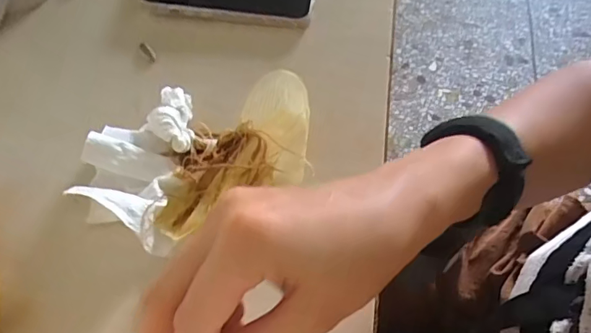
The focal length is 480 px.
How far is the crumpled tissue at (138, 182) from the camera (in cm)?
34.3
